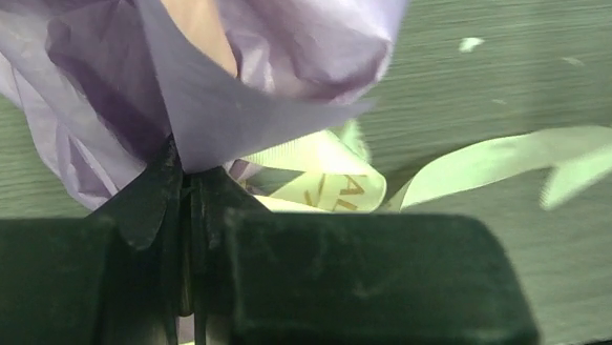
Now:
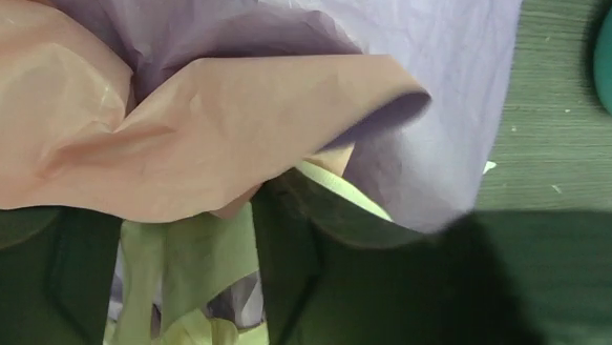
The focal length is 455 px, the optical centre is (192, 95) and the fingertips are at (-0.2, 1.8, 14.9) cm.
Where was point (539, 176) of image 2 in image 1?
[544, 48]
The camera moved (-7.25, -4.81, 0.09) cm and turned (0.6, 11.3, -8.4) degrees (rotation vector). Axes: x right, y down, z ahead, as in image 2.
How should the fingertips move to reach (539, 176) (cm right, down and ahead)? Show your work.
Match in image 1: (544, 48)
Lens distortion: small
Without the rotation = (544, 48) rotated by (-0.6, -11.3, 8.4) degrees = (420, 98)
Disparity in x = 420 − 539 = -119 px
Pixels from centre = 420 − 192 = 228 px
Depth = (focal length × move right − pixels from centre × move ahead) ÷ disparity = (455 × (-7.25) − 228 × 0.09) ÷ (-119) = (-3298.75 − 20.52) ÷ (-119) = -3319.27 ÷ (-119) = 27.9 cm
Right of the camera ≈ 21.5 cm
Down from the camera ≈ 5.0 cm
Offset = (right, down, depth) − fingertips = (21.5, 5.0, 27.9) − (-0.2, 1.8, 14.9) = (21.7, 3.2, 13.0) cm
Is that point where the fingertips would close? no
